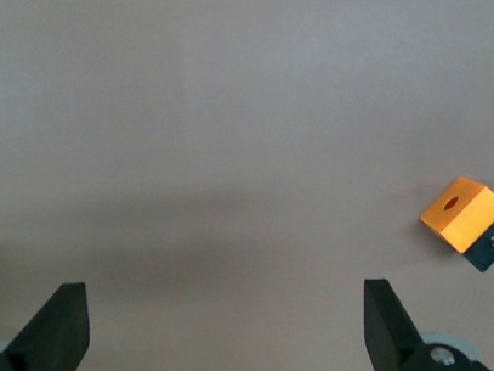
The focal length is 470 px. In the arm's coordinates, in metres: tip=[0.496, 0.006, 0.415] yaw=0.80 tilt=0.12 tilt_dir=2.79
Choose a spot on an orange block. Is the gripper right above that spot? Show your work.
Orange block: pixel (469, 207)
Spot straight below the gripper: (262, 163)
Offset right in the picture ~ 0.222 m
Offset up in the picture ~ -0.044 m
Picture right, in the arm's axes = (cos(yaw), sin(yaw)) = (cos(0.80), sin(0.80)) = (0.697, 0.717)
Picture up, in the arm's axes = (-sin(yaw), cos(yaw)) = (-0.717, 0.697)
Move = offset right * picture right + offset up * picture up = 0.222 * (0.697, 0.717) + (-0.044) * (-0.717, 0.697) = (0.186, 0.129) m
New position = tip + move = (0.496, 0.006) + (0.186, 0.129) = (0.682, 0.135) m
Length of the move = sqrt(0.186**2 + 0.129**2) = 0.226 m
Lined up (within 0.02 m)? 0.226 >= 0.02, so no
